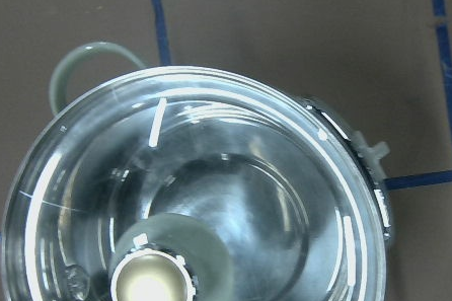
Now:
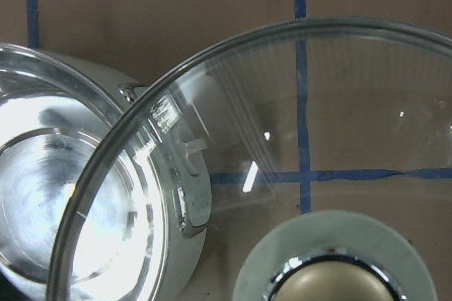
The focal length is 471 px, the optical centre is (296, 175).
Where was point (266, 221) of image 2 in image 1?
[427, 224]
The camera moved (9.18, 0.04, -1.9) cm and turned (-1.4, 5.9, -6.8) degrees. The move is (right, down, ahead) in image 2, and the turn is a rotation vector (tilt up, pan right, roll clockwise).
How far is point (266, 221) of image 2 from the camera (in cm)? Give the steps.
Same point in image 1: (427, 224)
Lens distortion: small
With the camera's turn undone = (427, 224) rotated by (1.4, -5.9, 6.8) degrees = (370, 223)
Disparity in x = 370 - 266 = 104 px
Pixels from centre = 370 - 296 = 74 px
Depth = (focal length * move right - pixels from centre * move ahead) / disparity = (471 * 9.18 - 74 * (-1.9)) / 104 = (4323.78 - (-140.6)) / 104 = 4464.38 / 104 = 42.9 cm
